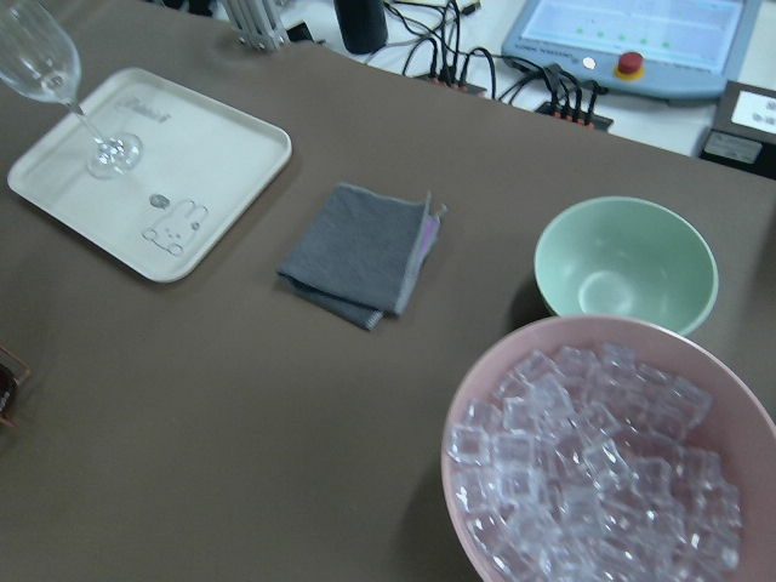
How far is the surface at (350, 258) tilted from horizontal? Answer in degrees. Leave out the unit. 3
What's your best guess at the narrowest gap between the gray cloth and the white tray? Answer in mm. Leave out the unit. 79
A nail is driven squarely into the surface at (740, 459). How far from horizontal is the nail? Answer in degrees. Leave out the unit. 36
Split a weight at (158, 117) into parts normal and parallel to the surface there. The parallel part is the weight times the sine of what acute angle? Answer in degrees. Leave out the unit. 1
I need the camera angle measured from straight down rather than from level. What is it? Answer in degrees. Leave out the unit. 30
